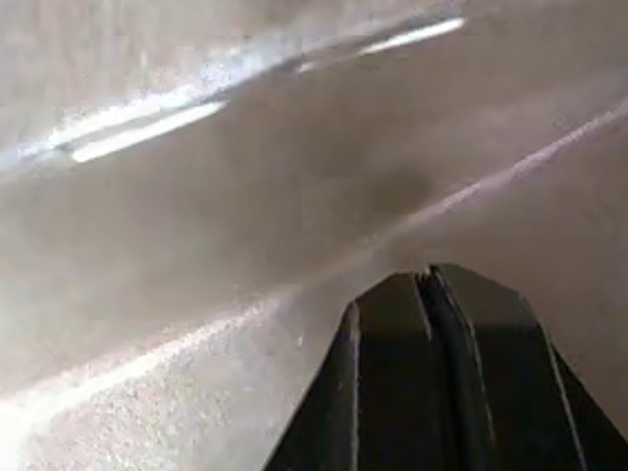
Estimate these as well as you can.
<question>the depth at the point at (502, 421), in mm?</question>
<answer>About 66 mm.</answer>
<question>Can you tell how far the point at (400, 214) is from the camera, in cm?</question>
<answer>Depth: 10.4 cm.</answer>
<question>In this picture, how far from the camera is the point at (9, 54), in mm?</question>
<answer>Its depth is about 84 mm.</answer>
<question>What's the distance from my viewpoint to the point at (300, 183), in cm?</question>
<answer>Around 10.1 cm.</answer>
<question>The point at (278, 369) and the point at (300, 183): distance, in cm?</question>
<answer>2.2 cm</answer>
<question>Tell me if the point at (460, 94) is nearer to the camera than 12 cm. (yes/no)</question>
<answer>Yes</answer>
